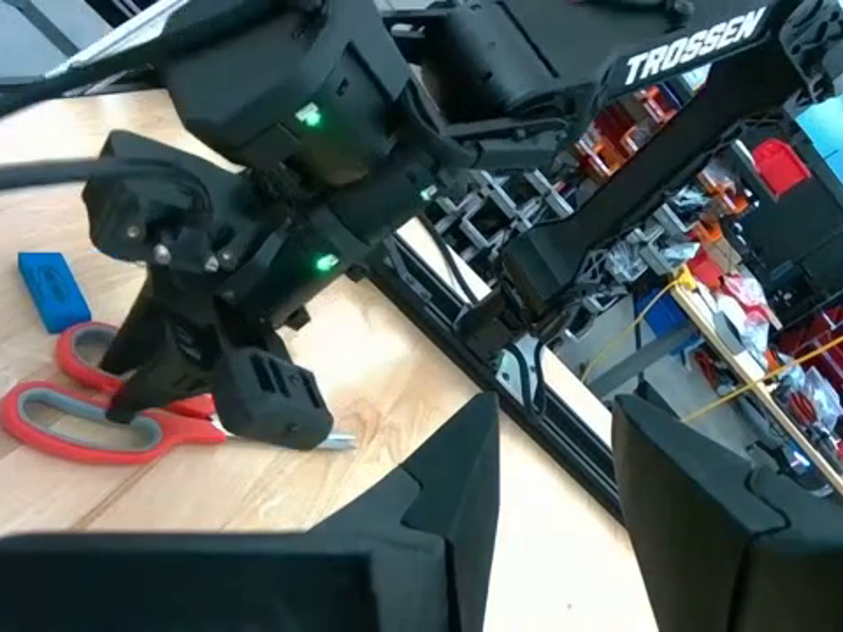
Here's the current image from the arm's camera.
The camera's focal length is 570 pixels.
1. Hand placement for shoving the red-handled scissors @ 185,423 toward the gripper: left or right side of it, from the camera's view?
left
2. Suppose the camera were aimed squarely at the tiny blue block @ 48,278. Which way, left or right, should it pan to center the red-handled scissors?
right
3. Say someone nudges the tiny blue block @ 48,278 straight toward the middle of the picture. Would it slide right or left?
right
